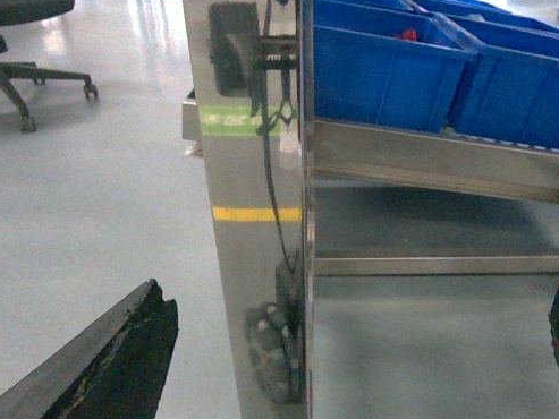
> What distance is point [508, 116] from the camera at? [mm] Just the number.
823
> Estimate how far from the lens point [395, 58] is. [mm] Just the number.
769
> How far apart are point [395, 58] and point [541, 102] in real space, point to point? [mm] Just the number.
299
> Please tell me the depth of point [337, 170] as seen from the camera. [mm] Just the number.
856
> How far does the camera sit from point [408, 116]? [mm] Just the number.
828
